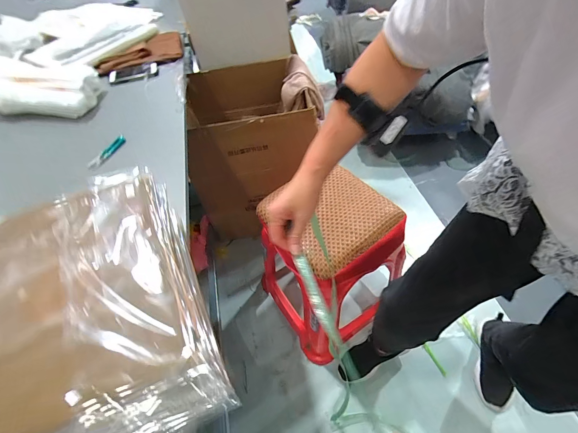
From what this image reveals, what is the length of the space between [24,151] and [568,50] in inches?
37.36

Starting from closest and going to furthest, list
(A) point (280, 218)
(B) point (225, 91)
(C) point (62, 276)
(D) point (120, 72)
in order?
1. (C) point (62, 276)
2. (A) point (280, 218)
3. (D) point (120, 72)
4. (B) point (225, 91)

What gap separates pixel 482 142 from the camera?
1.467 metres

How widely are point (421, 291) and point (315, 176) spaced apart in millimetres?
286

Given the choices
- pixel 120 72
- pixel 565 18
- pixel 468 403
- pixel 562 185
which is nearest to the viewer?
pixel 565 18

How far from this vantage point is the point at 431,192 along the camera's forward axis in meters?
1.397

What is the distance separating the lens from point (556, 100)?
0.214 m

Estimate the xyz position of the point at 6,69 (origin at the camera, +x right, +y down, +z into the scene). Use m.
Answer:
(-0.693, -0.361, 0.732)

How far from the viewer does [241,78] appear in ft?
3.829

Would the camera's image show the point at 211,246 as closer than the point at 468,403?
No

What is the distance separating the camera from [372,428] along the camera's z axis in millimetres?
896

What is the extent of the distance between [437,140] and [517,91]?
1.506 meters

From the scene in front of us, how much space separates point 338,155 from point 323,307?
21.4cm

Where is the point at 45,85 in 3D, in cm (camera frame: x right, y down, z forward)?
(-58.2, -31.4, 71.4)

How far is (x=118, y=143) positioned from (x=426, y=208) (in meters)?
1.244

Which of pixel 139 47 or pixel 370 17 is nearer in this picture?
pixel 139 47

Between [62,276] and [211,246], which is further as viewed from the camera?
[211,246]

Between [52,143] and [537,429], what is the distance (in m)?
1.511

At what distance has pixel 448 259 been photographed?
496mm

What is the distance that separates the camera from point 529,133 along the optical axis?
259 mm

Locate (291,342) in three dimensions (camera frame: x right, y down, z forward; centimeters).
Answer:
(1.0, 44.1, 104.6)

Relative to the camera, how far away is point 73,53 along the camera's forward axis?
0.857 meters

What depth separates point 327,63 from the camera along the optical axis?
162.6cm
